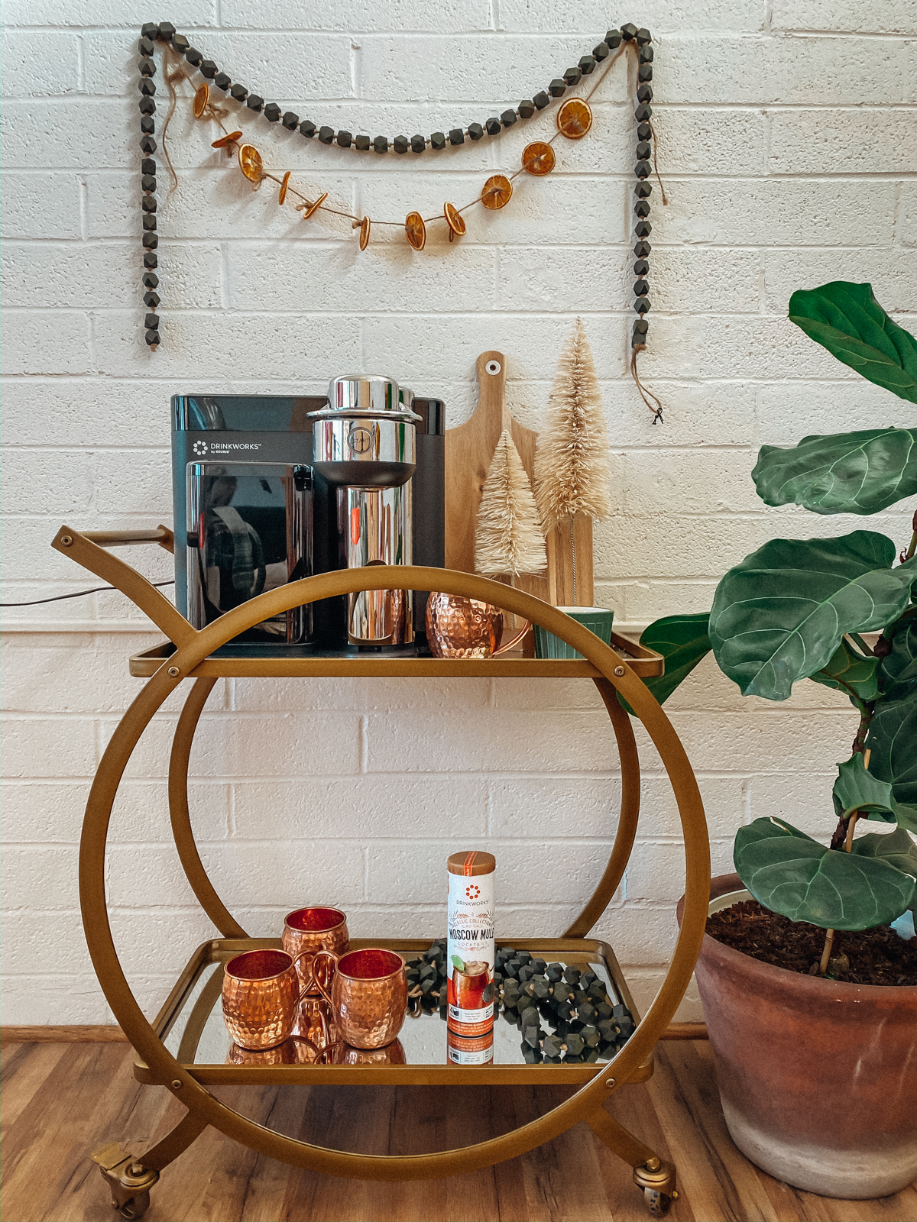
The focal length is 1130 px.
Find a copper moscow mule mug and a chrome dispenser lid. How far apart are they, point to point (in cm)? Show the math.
Copper moscow mule mug: pixel (367, 996), depth ≈ 130.4 cm
Chrome dispenser lid: pixel (364, 399), depth ≈ 126.0 cm
Gap across the image ≈ 68.1 cm
Depth gap = 130.4 - 126.0 = 4.4 cm
Total distance = √(gap across the image² + depth gap²) = √(68.1² + 4.4²) = 68.2 cm
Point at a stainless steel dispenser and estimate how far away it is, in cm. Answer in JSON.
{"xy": [371, 495], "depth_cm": 129.9}
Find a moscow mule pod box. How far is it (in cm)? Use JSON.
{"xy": [471, 944], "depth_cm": 133.0}
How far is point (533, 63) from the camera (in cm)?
153.7
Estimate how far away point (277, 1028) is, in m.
1.321
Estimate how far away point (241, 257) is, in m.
1.565
